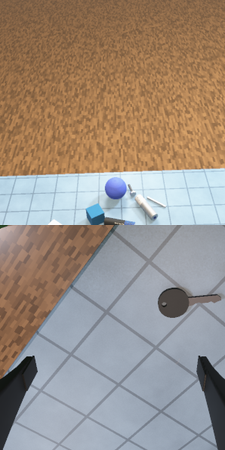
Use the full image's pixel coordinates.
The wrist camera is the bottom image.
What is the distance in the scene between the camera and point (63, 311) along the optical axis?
0.737ft

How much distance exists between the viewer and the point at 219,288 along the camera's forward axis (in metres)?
0.203

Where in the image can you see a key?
(180,301)

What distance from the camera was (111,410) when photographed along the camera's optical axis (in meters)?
0.273

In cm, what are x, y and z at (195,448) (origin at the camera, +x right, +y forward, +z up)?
(8.8, 29.1, -11.8)

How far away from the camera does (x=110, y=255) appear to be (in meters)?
0.199

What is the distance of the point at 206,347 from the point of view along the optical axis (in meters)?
0.230

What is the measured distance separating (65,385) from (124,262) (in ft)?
0.416

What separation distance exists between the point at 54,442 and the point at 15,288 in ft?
2.208

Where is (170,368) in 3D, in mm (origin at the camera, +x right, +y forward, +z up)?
(52, 243, -27)

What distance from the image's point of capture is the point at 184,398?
0.258 meters

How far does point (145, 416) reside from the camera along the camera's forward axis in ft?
0.897

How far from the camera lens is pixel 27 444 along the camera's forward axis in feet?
1.003
